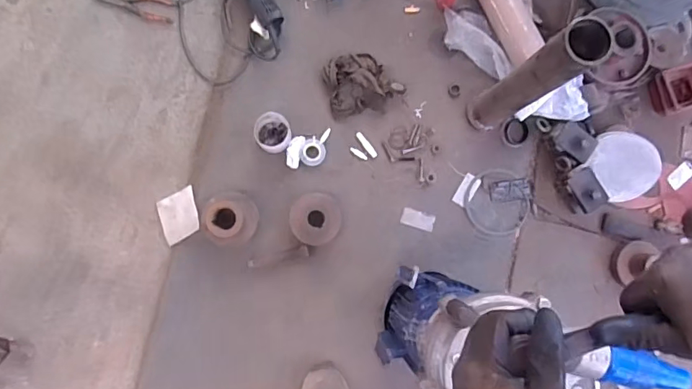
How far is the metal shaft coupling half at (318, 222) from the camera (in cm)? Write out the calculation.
Edges: (315, 192), (315, 246)
Real span ≈ 12.3 cm
Apparent span = 246 - 192 = 54 px
Focal length ≈ 490 px
Depth = focal length * real span / apparent span = 490 * 12.3 / 54 = 111.6 cm
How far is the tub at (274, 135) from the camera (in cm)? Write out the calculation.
Edges: (272, 111), (272, 153)
Real span ≈ 9.6 cm
Apparent span = 153 - 111 = 42 px
Depth = focal length * real span / apparent span = 490 * 9.6 / 42 = 112.0 cm
